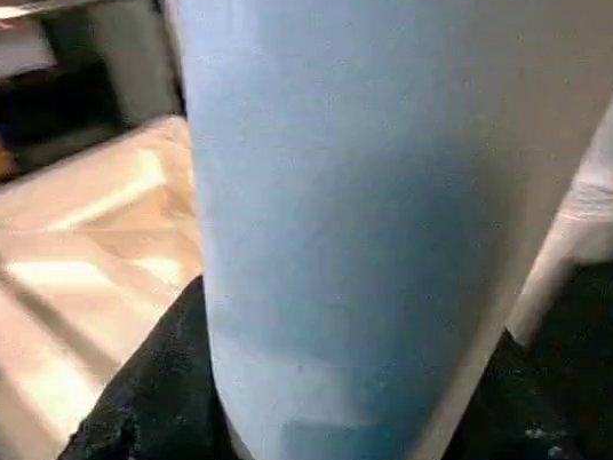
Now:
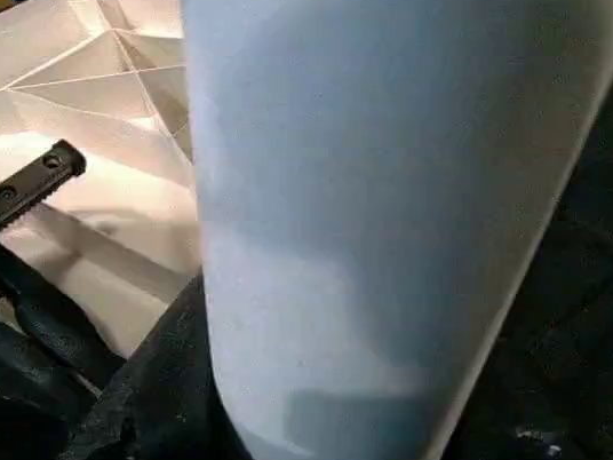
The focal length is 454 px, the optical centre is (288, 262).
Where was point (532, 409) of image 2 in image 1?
on the gripper
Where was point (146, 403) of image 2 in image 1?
on the gripper
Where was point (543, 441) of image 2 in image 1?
on the gripper
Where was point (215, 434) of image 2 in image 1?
on the gripper
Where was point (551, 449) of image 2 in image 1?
on the gripper
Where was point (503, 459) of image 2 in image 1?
on the gripper
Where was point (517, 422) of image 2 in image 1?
on the gripper
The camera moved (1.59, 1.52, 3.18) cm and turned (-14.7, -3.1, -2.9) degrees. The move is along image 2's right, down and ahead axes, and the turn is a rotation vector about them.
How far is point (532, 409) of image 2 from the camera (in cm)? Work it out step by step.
Match in image 1: it moves with the camera, so can't triangulate
Estimated depth ~ 6.5 cm
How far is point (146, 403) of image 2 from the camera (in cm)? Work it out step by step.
Match in image 1: it moves with the camera, so can't triangulate
Estimated depth ~ 6.5 cm
